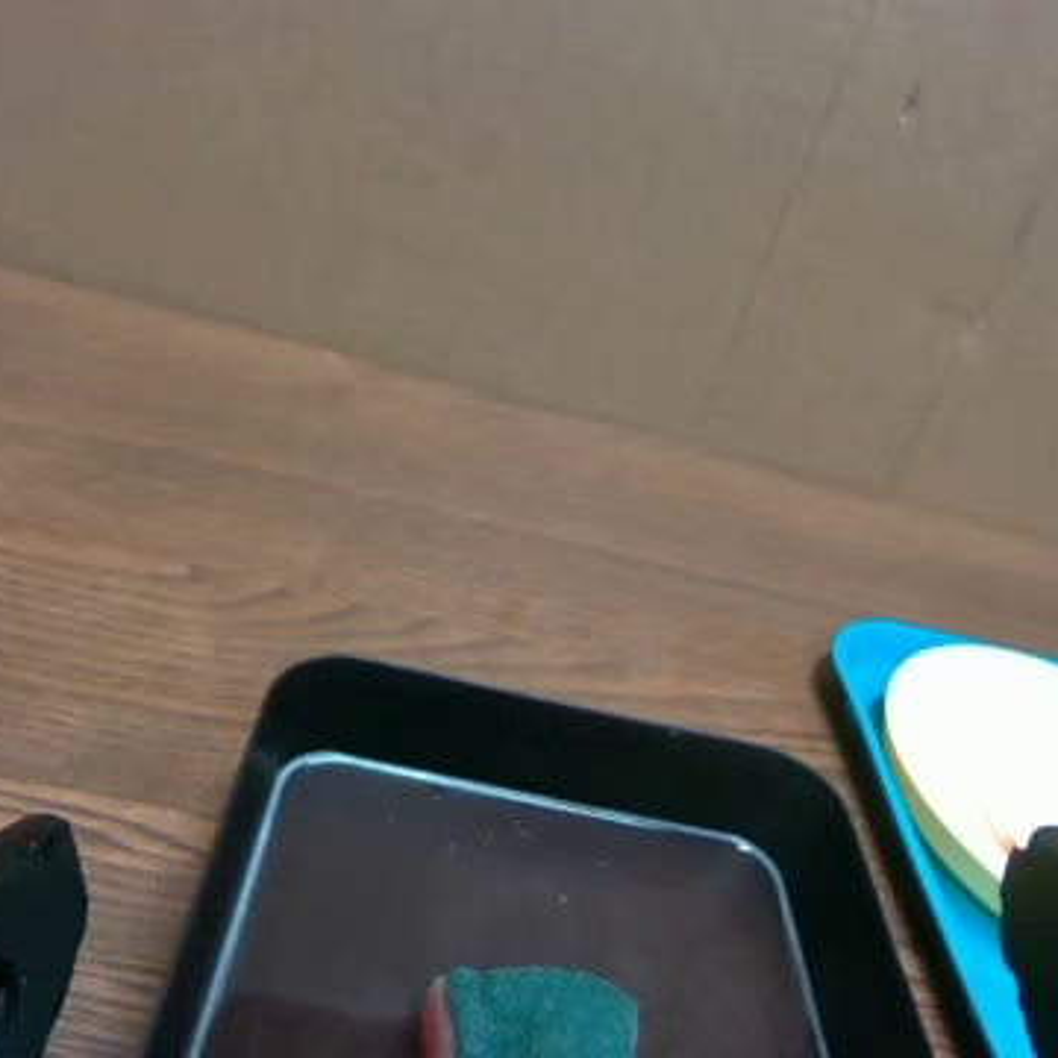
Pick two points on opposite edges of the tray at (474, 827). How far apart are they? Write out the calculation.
Real span ~ 19.6 cm
Edge pixels: (210, 858), (862, 858)
Apparent span = 862 - 210 = 652 px
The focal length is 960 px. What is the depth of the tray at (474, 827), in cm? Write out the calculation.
Distance = focal length * real span / apparent span = 960 * 19.6 / 652 = 28.9 cm
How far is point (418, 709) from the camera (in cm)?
30.9
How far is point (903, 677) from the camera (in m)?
0.436
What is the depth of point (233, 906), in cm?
25.9
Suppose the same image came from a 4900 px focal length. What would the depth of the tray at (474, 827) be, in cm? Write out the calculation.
Distance = focal length * real span / apparent span = 4900 * 19.6 / 652 = 147.3 cm
